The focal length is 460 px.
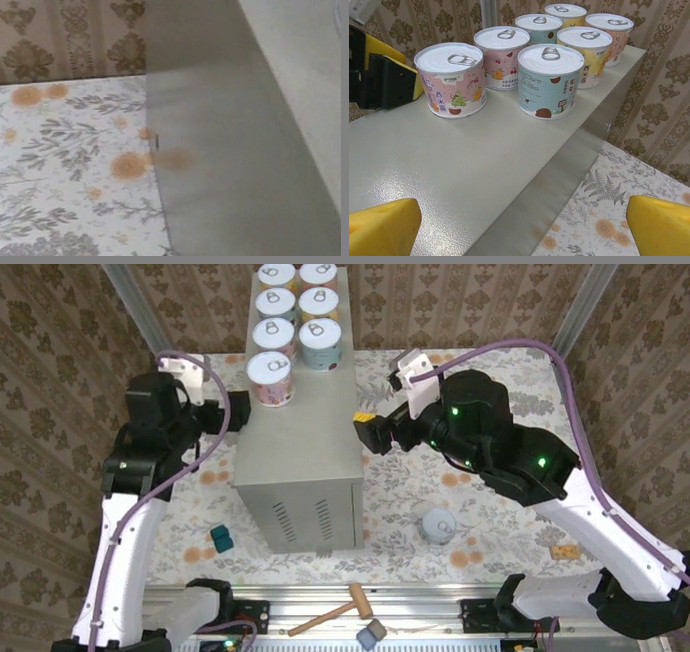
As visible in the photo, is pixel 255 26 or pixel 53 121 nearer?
pixel 255 26

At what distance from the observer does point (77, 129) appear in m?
0.58

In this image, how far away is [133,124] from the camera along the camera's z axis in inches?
23.11

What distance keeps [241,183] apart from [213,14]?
2.91 inches

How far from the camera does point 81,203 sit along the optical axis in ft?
1.67

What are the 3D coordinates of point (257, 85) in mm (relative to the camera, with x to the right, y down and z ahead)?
(30, -14, 158)

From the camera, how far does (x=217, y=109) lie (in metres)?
0.21

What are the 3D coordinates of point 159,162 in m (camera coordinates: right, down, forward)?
(-0.012, 0.036, 0.479)

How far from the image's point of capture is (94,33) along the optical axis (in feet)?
1.99

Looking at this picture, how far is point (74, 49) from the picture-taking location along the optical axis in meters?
0.62

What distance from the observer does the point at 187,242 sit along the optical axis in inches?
13.92

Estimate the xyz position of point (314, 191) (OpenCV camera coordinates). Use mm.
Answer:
(39, 17, 124)

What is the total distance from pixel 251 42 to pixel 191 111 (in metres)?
0.12

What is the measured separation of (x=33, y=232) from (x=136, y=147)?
0.16m

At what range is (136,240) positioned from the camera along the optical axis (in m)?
0.48

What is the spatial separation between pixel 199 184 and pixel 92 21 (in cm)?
37.5

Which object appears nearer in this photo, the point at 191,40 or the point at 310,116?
the point at 310,116

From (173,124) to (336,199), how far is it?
9.71 inches

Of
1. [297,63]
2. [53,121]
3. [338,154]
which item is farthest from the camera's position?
[53,121]

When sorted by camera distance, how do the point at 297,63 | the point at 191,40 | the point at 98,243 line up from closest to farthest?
1. the point at 297,63
2. the point at 191,40
3. the point at 98,243

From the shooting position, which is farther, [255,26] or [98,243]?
[98,243]

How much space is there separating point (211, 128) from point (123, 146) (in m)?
0.34

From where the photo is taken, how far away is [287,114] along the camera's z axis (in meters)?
0.14
